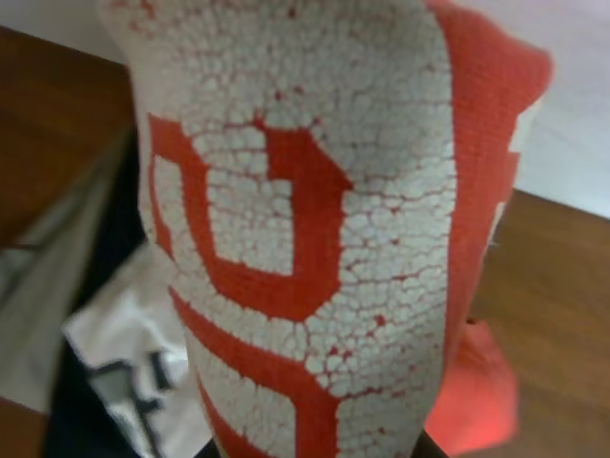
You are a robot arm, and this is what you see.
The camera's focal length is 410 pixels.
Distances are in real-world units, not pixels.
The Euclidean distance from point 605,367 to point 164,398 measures 32 cm.
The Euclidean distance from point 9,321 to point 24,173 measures 13 cm.
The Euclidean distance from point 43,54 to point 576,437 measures 56 cm.
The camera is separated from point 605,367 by 31 cm.
